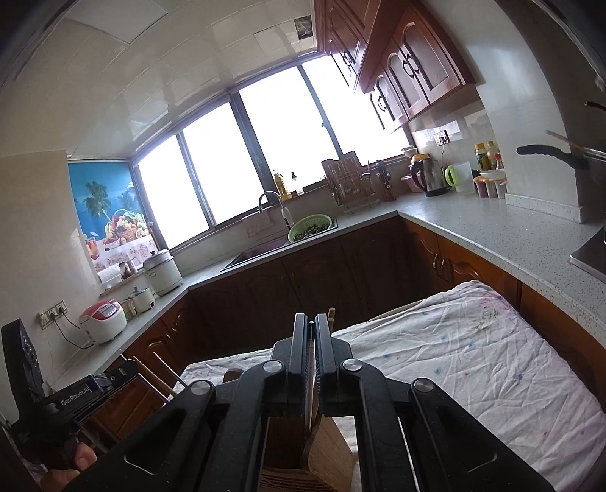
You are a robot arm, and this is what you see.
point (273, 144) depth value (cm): 185
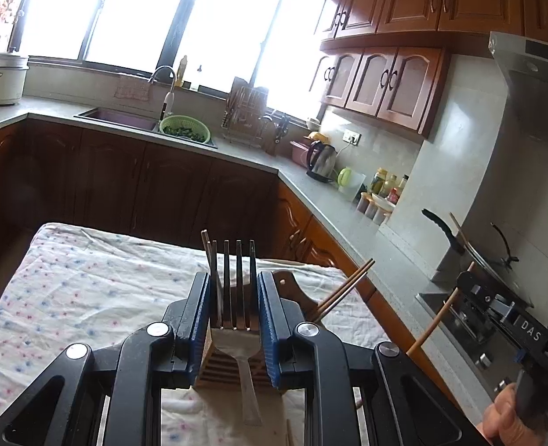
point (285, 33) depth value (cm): 177
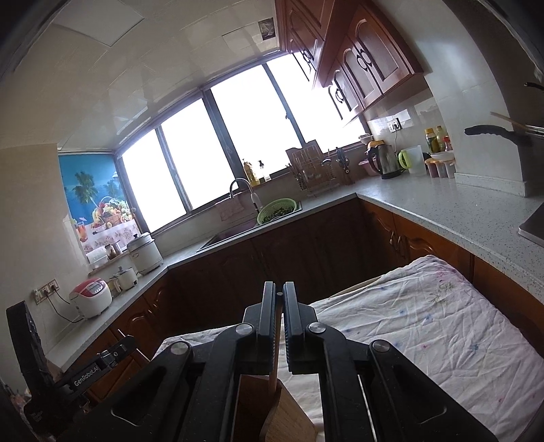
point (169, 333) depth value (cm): 117
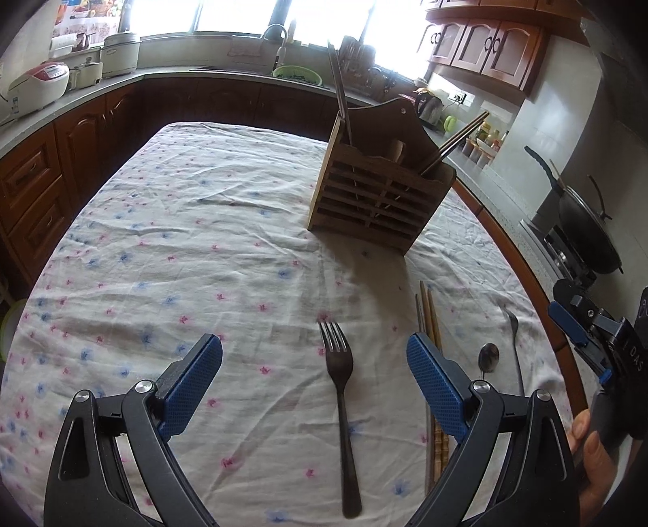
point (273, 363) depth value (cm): 18
